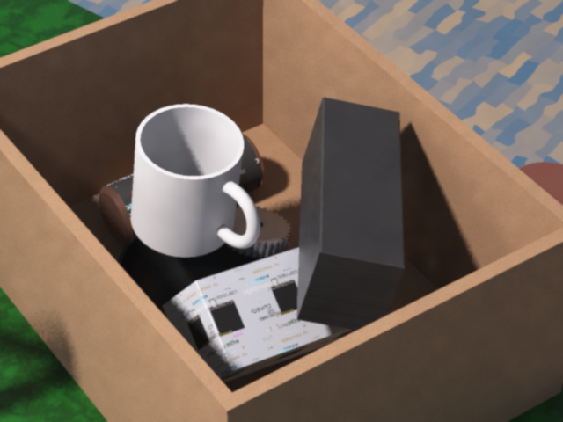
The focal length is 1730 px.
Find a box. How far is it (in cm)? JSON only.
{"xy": [248, 317], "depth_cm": 124.7}
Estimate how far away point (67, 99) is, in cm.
139.2
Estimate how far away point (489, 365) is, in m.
1.232
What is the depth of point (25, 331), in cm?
135.9
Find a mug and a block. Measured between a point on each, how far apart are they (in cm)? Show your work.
Mug: pixel (187, 200), depth ≈ 128.5 cm
Block: pixel (350, 216), depth ≈ 121.7 cm
Difference across the image ≈ 11.8 cm
Depth difference = 128.5 − 121.7 = 6.8 cm
Total distance = √(difference across the image² + depth difference²) = √(11.8² + 6.8²) = 13.6 cm
